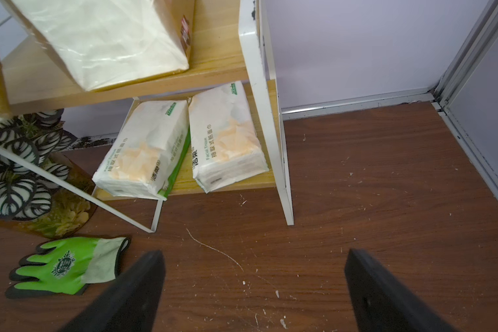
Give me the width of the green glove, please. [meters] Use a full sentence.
For the green glove, the width is 0.106 m.

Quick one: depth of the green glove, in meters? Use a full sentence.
The depth at the green glove is 0.444 m.

